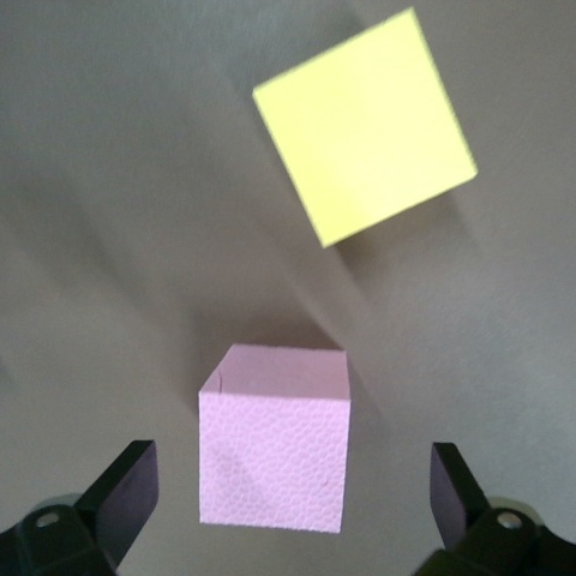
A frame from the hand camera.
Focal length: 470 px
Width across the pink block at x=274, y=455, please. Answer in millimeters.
about 59 mm
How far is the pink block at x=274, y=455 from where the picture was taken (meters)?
about 0.187 m
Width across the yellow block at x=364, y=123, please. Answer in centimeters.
about 6.1 cm
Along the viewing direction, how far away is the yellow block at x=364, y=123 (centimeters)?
about 16.1 cm
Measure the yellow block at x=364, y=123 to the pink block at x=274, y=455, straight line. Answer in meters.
about 0.131 m
